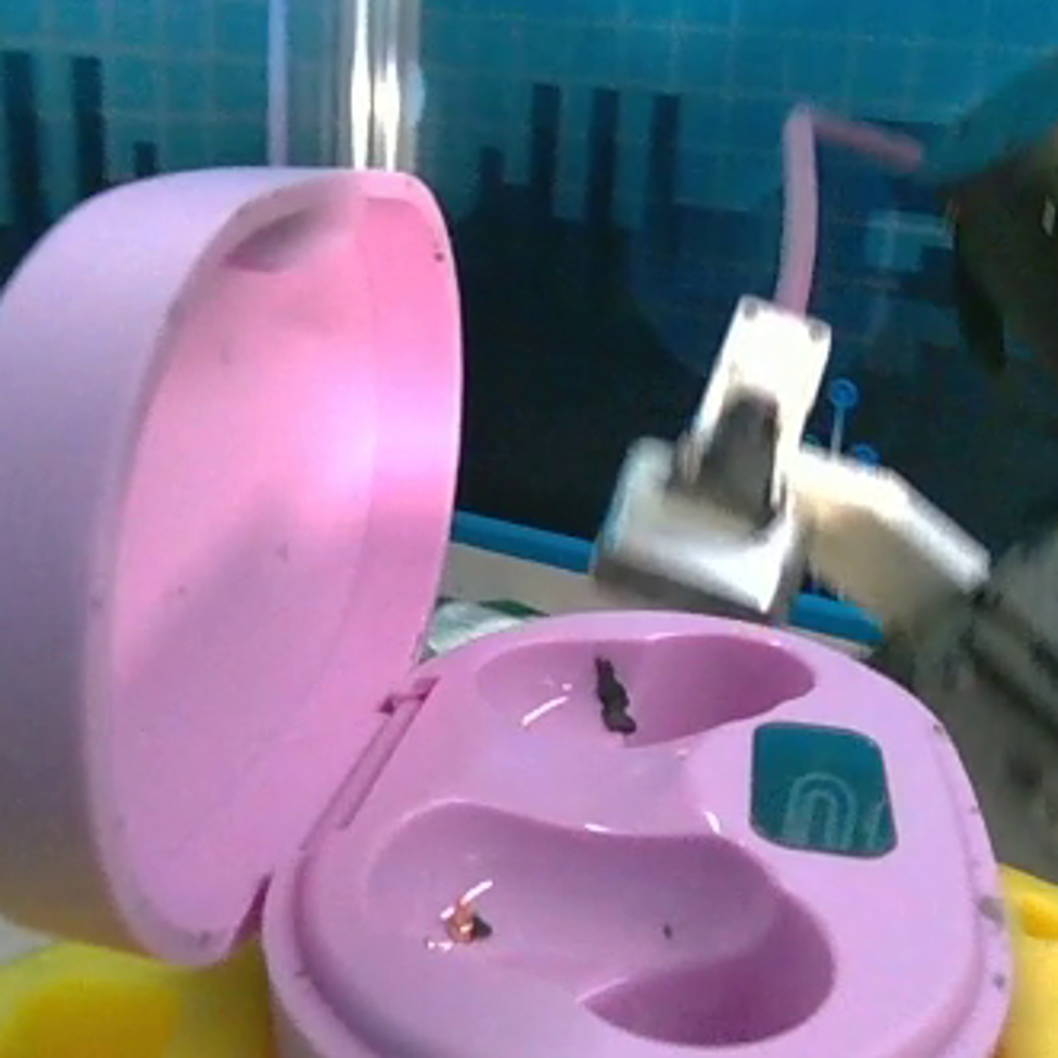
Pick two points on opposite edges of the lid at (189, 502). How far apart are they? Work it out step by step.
Physical size ≈ 3.7 cm
Edge pixels: (102, 942), (256, 171)
Size in the image = sqrt((256 - 102)^2 + (942 - 171)^2) = 786 px
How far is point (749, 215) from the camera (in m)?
0.779
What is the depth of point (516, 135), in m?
0.832
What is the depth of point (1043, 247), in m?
0.240
